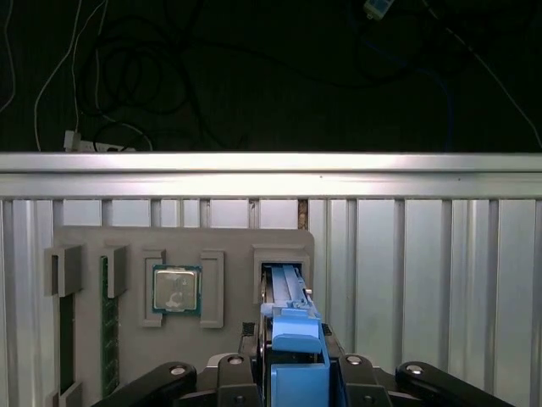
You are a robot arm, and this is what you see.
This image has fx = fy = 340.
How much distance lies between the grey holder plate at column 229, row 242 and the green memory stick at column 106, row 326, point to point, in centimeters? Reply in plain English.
Between the grey holder plate at column 229, row 242 and the green memory stick at column 106, row 326, the distance is 11.0 centimetres.
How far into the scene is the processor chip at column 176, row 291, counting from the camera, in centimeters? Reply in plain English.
The processor chip at column 176, row 291 lies at roughly 25.3 centimetres from the camera.
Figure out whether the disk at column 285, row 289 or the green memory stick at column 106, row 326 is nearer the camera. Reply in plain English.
In the comparison between the green memory stick at column 106, row 326 and the disk at column 285, row 289, the closer to the camera is the disk.
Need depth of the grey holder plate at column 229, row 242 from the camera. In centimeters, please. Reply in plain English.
The grey holder plate at column 229, row 242 sits 26.4 centimetres from the camera.
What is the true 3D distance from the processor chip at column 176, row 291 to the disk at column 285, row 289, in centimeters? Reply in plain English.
Straight-line distance, the processor chip at column 176, row 291 to the disk at column 285, row 289: 10.8 centimetres.
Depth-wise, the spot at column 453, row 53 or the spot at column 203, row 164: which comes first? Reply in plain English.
Of the two, the spot at column 453, row 53 and the spot at column 203, row 164, the one nearest the camera is the spot at column 203, row 164.
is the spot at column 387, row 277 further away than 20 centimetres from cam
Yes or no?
yes
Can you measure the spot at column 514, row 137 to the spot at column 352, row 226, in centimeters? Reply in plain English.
distance from the spot at column 514, row 137 to the spot at column 352, row 226 is roughly 116.0 centimetres
